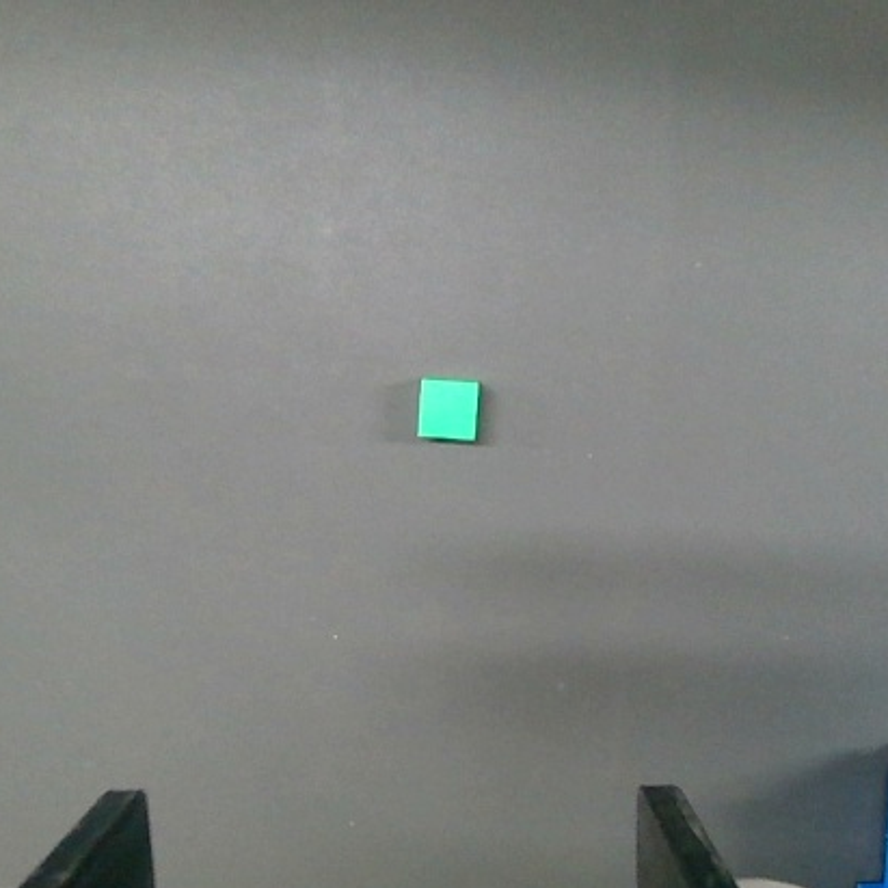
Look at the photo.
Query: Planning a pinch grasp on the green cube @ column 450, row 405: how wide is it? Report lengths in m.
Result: 0.036m
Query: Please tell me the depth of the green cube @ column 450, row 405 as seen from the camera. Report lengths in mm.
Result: 513mm
